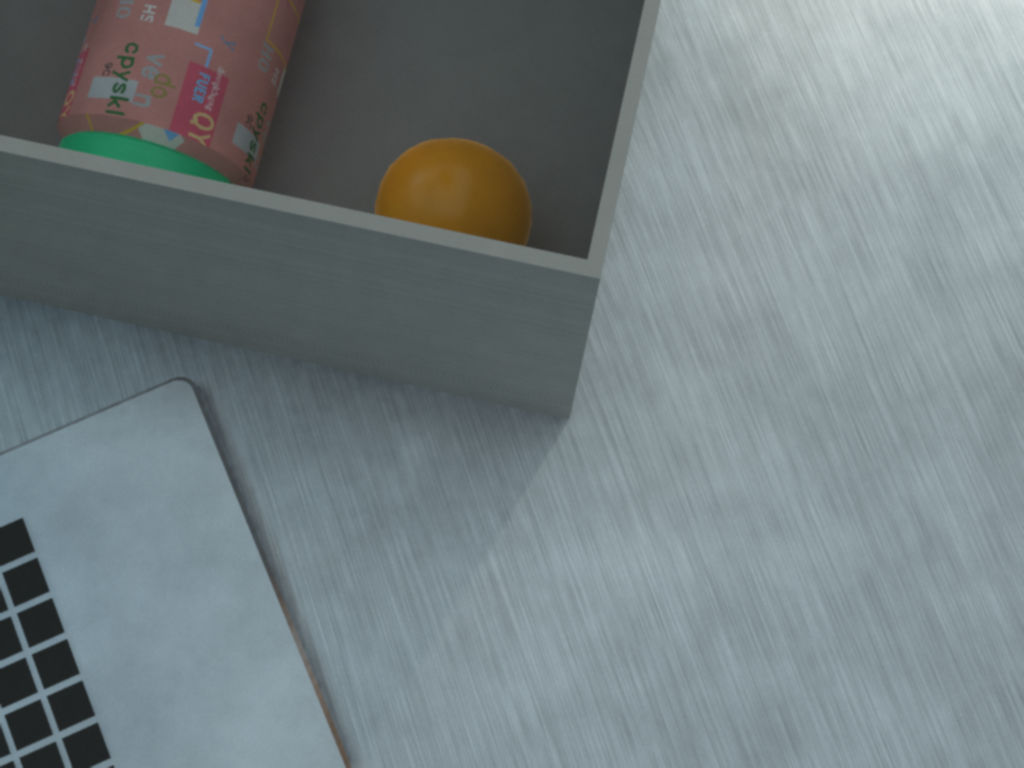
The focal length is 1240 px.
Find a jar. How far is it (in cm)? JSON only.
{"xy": [181, 84], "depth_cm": 50.6}
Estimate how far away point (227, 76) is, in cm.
51.7
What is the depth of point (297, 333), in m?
0.511
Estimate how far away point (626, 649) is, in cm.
54.1
